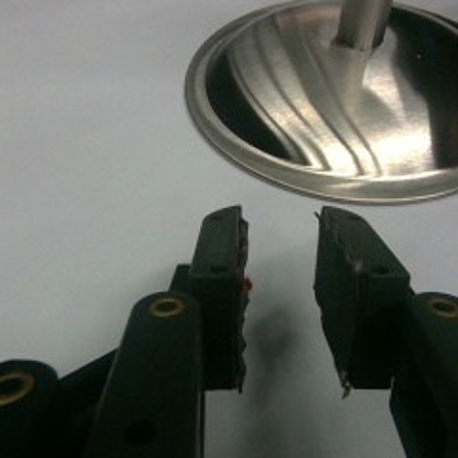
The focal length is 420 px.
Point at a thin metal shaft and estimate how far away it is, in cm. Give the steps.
Position in the image: (373, 21)
Edges: (340, 18), (385, 27)
Span in pixels = sqrt((385 - 340)^2 + (27 - 18)^2) = 46 px
Physical span: about 1.7 cm
Depth = focal length * physical span / span in pixels = 420 * 1.7 / 46 = 15.5 cm
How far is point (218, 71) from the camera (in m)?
0.183
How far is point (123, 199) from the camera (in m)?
0.148
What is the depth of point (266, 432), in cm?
10.1
